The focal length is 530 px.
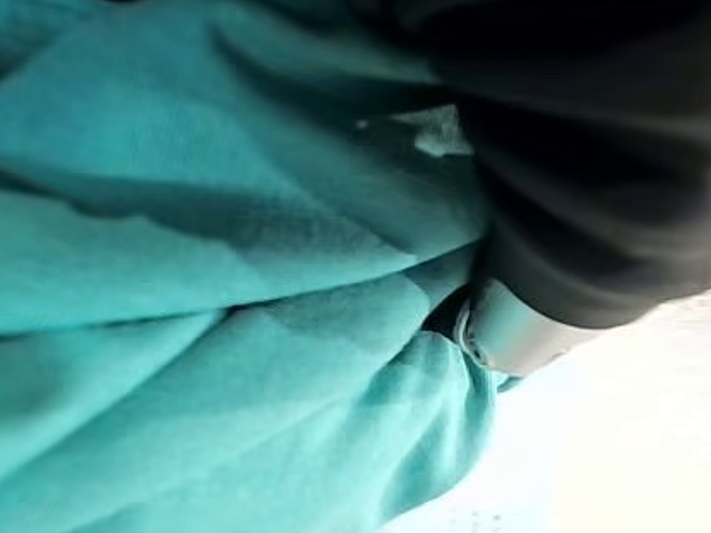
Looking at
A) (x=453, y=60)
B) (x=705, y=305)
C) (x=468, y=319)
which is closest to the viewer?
(x=453, y=60)

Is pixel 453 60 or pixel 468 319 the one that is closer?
pixel 453 60

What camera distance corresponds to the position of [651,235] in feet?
0.220

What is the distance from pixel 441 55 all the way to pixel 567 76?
0.017 m

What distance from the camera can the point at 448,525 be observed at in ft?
1.126

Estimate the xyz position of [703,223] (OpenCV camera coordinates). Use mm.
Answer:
(43, -5, 66)

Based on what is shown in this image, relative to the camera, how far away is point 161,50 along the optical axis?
7.2 centimetres

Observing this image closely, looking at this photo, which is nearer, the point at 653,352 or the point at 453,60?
the point at 453,60

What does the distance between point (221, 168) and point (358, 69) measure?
2.4cm

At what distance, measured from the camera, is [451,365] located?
0.099 meters

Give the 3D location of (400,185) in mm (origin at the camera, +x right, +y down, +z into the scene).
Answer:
(6, -11, 74)

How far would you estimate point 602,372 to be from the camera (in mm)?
332

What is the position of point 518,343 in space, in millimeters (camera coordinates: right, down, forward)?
(28, 13, 90)

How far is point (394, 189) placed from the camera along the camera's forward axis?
74 mm

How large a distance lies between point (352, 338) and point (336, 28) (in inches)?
1.70

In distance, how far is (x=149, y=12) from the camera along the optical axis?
0.073m

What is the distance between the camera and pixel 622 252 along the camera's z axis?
72 millimetres

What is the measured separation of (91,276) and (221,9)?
0.042 meters

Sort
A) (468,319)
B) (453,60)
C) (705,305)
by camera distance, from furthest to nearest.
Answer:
(705,305)
(468,319)
(453,60)

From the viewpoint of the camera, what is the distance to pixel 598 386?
33.5cm

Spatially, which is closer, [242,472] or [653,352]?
[242,472]
